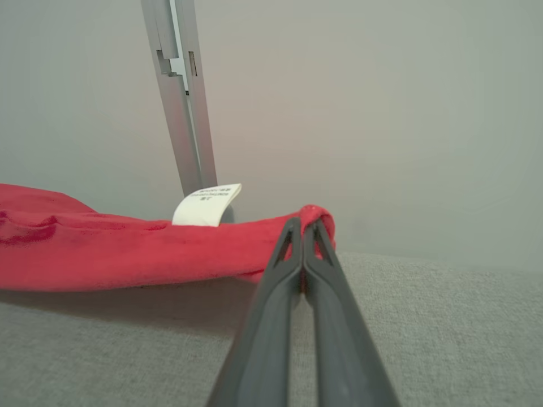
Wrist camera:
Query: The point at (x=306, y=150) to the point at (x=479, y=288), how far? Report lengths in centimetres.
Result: Straight line: 32.4 cm.
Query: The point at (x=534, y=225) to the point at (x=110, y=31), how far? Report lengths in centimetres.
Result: Straight line: 78.6 cm.
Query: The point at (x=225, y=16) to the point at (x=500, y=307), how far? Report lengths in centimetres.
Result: Straight line: 47.0 cm.
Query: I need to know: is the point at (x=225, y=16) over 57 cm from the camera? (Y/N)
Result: N
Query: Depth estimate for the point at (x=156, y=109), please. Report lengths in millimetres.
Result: 498 mm or so.
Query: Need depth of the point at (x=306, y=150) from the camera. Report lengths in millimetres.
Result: About 474 mm from the camera.
